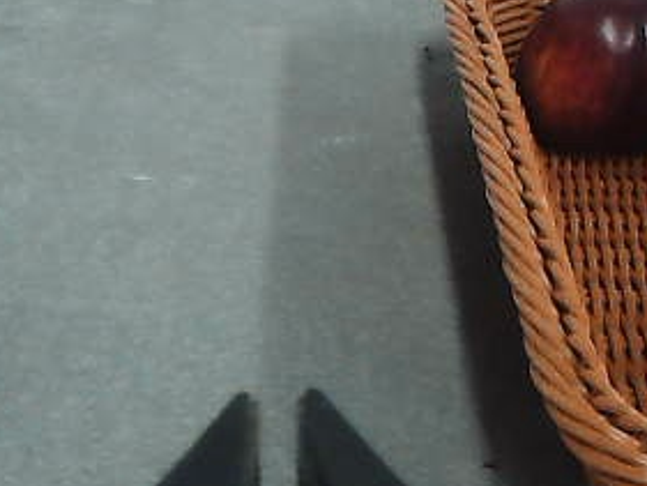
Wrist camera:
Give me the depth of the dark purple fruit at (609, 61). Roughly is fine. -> 36 cm, roughly.
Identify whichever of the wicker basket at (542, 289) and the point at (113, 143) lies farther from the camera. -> I think the point at (113, 143).
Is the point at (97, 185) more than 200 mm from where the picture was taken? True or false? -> true
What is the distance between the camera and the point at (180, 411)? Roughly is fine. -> 28 cm from the camera.
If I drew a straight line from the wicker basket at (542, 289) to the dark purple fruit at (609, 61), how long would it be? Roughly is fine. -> I'd say 14 cm.
